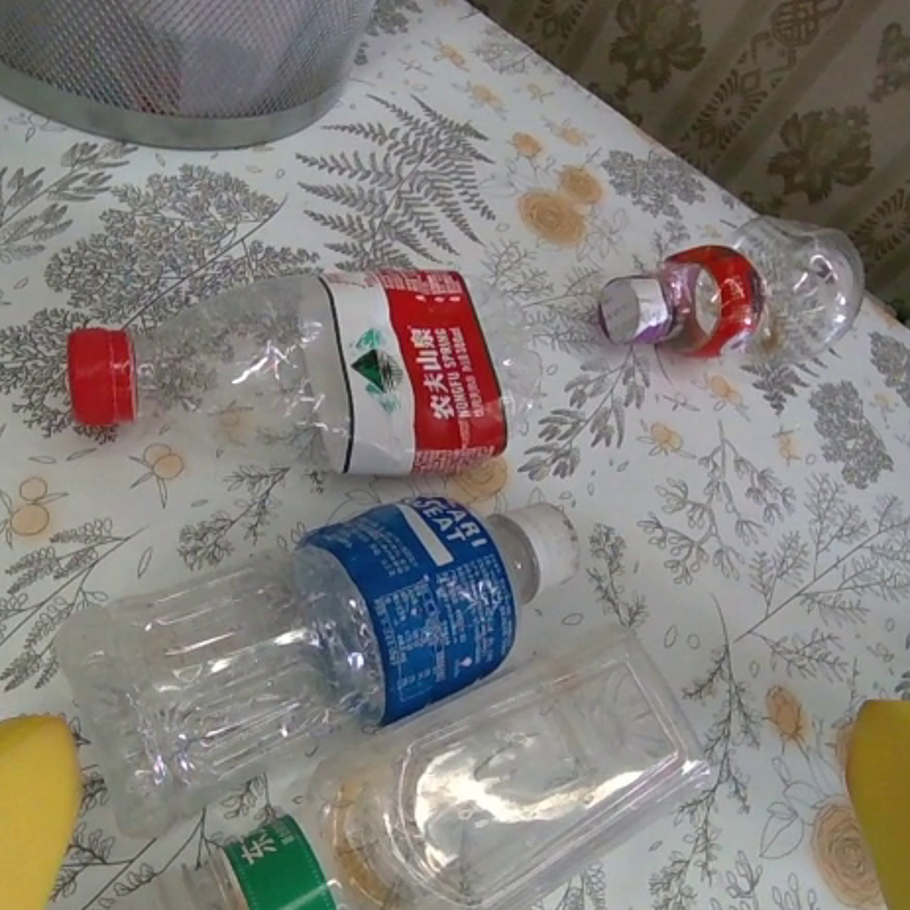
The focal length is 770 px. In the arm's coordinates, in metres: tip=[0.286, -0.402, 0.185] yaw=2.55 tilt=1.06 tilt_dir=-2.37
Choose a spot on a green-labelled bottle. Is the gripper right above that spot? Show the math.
Green-labelled bottle: at (515, 783)
Spot straight below the gripper: (292, 855)
Gap right in the image ≈ 0.056 m
Gap up in the image ≈ 0.019 m
Image right, in the arm's axes = (cos(yaw), sin(yaw)) = (cos(2.55), sin(2.55)) = (-0.830, 0.558)
Image up, in the arm's axes = (-sin(yaw), cos(yaw)) = (-0.558, -0.830)
Move = gap right * image right + gap up * image up = 0.056 * (-0.830, 0.558) + 0.019 * (-0.558, -0.830) = (-0.057, 0.015) m
Goal = tip + move = (0.286, -0.402) + (-0.057, 0.015) = (0.229, -0.387) m
Length of the move = sqrt((-0.057)^2 + 0.015^2) = 0.059 m
Lined up (within 0.02 m)? 0.059 >= 0.02, so no
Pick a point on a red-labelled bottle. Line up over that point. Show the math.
Red-labelled bottle: at (399, 370)
Spot straight below the gripper: (292, 855)
Gap right in the image ≈ 0.024 m
Gap up in the image ≈ 0.163 m
Image right, in the arm's axes = (cos(yaw), sin(yaw)) = (cos(2.55), sin(2.55)) = (-0.830, 0.558)
Image up, in the arm's axes = (-sin(yaw), cos(yaw)) = (-0.558, -0.830)
Move = gap right * image right + gap up * image up = 0.024 * (-0.830, 0.558) + 0.163 * (-0.558, -0.830) = (-0.111, -0.122) m
Goal = tip + move = (0.286, -0.402) + (-0.111, -0.122) = (0.175, -0.524) m
Length of the move = sqrt((-0.111)^2 + (-0.122)^2) = 0.165 m
Lined up to begin with (within 0.02 m)? 0.165 >= 0.02, so no
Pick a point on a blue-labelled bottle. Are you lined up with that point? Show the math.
Blue-labelled bottle: at (380, 631)
Spot straight below the gripper: (292, 855)
Gap right in the image ≈ 0.016 m
Gap up in the image ≈ 0.054 m
Image right, in the arm's axes = (cos(yaw), sin(yaw)) = (cos(2.55), sin(2.55)) = (-0.830, 0.558)
Image up, in the arm's axes = (-sin(yaw), cos(yaw)) = (-0.558, -0.830)
Move = gap right * image right + gap up * image up = 0.016 * (-0.830, 0.558) + 0.054 * (-0.558, -0.830) = (-0.043, -0.036) m
Goal = tip + move = (0.286, -0.402) + (-0.043, -0.036) = (0.243, -0.438) m
Length of the move = sqrt((-0.043)^2 + (-0.036)^2) = 0.056 m
Lined up (within 0.02 m)? 0.056 >= 0.02, so no
